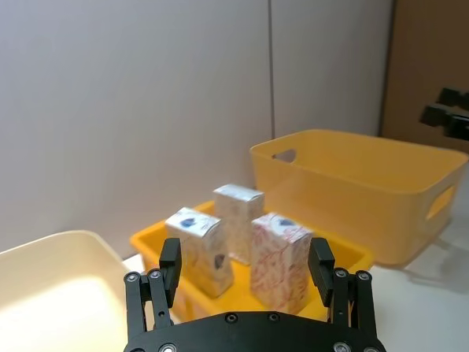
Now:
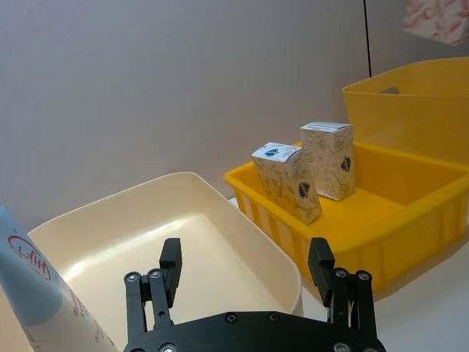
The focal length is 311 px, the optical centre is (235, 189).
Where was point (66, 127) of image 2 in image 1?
out of view
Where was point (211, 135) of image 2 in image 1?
[115, 187]
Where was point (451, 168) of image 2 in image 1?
[350, 249]
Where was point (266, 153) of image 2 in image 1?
[182, 223]
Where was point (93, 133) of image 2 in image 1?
out of view
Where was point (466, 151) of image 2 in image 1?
[355, 225]
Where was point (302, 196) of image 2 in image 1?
[217, 267]
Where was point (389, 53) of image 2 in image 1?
[289, 119]
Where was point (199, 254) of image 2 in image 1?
[96, 335]
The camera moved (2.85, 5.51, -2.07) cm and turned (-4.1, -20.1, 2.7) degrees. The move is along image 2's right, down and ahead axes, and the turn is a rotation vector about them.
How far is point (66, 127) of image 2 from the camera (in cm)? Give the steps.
In image 1: out of view, so can't triangulate
Depth ≈ 40.8 cm
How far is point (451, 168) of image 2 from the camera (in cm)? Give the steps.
In image 1: (350, 249)
Lens distortion: small
Without the rotation = (350, 249) rotated by (4.1, 20.1, -2.7) degrees = (500, 227)
Parallax in y = 227 - 168 = 59 px
Pixels from centre = 227 - 189 = 38 px
Depth = (focal length × move down - pixels from centre × move ahead) / parallax = (311 × 5.51 - 38 × (-2.07)) / 59 = (1713.61 - (-78.66)) / 59 = 1792.27 / 59 = 30.4 cm
